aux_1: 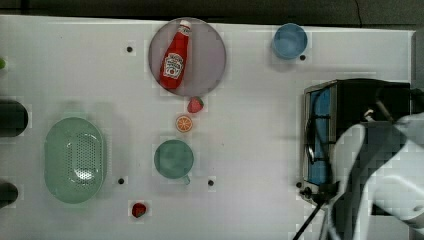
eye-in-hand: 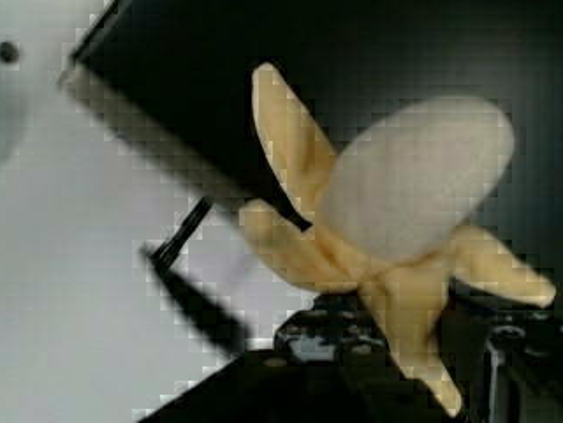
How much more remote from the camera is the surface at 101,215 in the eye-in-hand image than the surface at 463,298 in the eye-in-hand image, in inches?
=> 13.2
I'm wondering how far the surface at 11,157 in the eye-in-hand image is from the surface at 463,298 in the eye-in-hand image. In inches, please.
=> 18.1
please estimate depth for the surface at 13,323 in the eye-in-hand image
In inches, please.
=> 19.4
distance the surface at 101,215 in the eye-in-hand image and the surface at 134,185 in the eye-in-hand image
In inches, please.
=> 1.6
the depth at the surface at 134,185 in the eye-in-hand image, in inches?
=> 19.0
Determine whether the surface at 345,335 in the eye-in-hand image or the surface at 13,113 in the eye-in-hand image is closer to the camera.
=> surface at 345,335 in the eye-in-hand image
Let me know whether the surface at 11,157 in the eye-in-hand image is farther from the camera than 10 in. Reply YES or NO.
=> YES
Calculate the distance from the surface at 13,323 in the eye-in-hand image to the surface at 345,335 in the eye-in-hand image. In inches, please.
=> 17.9
